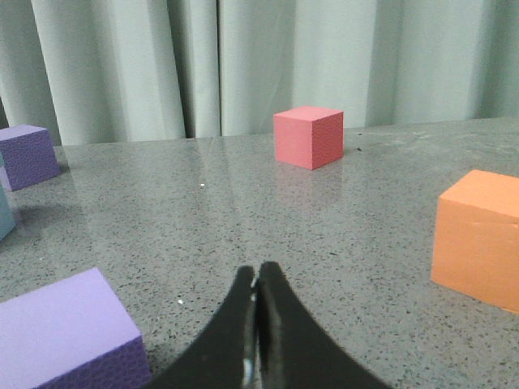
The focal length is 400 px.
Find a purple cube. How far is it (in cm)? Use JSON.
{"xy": [69, 335], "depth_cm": 15.3}
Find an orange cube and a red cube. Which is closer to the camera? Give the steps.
Orange cube: at (480, 237), depth: about 23.2 cm
Red cube: at (308, 136), depth: about 45.7 cm
Compare the depths: 23.2 < 45.7
Answer: orange cube
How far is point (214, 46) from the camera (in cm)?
58.7
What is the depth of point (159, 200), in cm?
41.4
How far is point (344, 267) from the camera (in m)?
0.286
